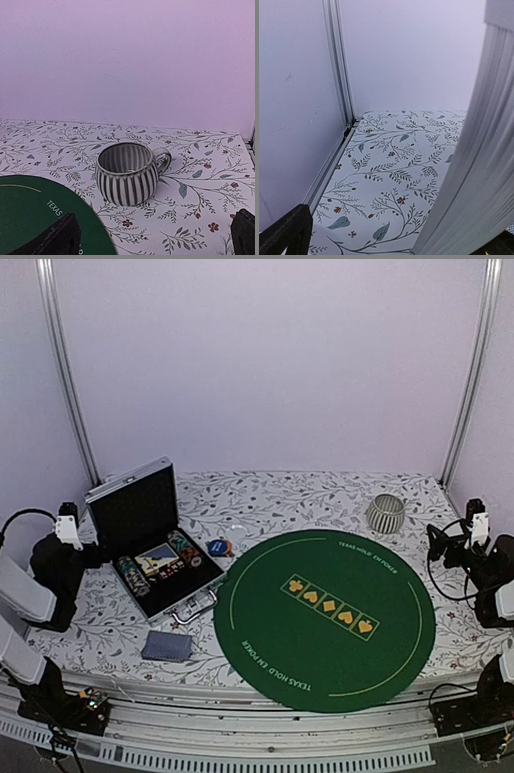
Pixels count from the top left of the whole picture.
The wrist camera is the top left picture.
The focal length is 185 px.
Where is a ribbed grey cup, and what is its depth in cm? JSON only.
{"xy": [126, 173], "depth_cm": 24.1}
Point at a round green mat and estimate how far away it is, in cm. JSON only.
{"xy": [22, 217], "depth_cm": 23.4}
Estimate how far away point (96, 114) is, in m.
0.559
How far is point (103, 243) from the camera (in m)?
0.213
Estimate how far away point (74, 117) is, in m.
0.581
